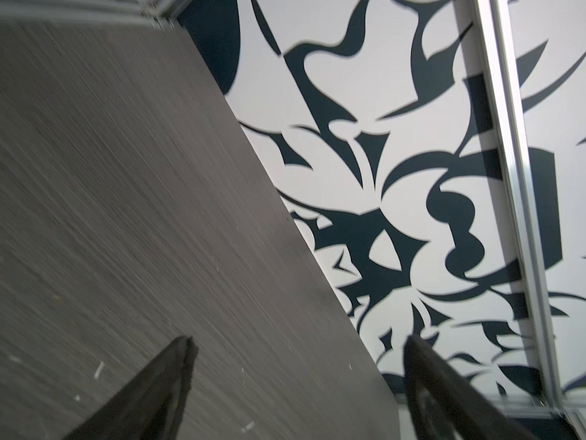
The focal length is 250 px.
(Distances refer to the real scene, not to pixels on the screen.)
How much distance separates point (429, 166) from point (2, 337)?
0.555 meters

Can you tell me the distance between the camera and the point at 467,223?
49.9 cm

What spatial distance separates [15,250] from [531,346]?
967 mm

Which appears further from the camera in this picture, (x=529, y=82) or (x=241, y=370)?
(x=529, y=82)

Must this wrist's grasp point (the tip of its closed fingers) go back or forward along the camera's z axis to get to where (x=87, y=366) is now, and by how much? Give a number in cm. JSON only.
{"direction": "forward", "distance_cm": 9.4}

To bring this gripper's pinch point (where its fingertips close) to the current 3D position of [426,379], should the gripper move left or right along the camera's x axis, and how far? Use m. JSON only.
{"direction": "right", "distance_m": 0.042}

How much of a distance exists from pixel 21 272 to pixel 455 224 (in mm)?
623

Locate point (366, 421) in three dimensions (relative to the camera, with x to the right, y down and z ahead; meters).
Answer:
(0.173, 0.439, 0.589)

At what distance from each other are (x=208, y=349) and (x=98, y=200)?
0.183 m

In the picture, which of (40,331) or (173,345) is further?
(40,331)

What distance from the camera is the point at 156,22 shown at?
1.186 ft

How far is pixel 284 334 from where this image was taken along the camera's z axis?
1.336 ft

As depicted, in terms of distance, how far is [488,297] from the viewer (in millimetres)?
587

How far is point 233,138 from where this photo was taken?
0.434 m

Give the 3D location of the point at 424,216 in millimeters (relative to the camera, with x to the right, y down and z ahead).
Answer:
(276, -8, 513)

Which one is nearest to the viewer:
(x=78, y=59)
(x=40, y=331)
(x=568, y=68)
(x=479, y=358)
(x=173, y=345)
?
(x=173, y=345)

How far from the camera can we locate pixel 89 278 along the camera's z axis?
0.204 metres

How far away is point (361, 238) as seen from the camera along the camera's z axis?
57.5 cm

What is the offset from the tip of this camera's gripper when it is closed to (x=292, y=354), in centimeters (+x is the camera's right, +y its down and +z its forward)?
(-0.1, 15.9, 31.7)

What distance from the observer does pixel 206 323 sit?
0.946 ft

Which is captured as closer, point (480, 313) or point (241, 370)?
point (241, 370)

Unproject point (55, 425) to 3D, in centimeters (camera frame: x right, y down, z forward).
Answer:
(-15.8, 12.7, 17.0)

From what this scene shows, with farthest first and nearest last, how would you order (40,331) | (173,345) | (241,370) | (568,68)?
(568,68), (241,370), (40,331), (173,345)

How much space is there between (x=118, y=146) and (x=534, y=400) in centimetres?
113.7

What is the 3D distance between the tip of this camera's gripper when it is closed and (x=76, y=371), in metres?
0.189

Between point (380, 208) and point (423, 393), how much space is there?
0.473 m

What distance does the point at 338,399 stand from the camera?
0.506 metres
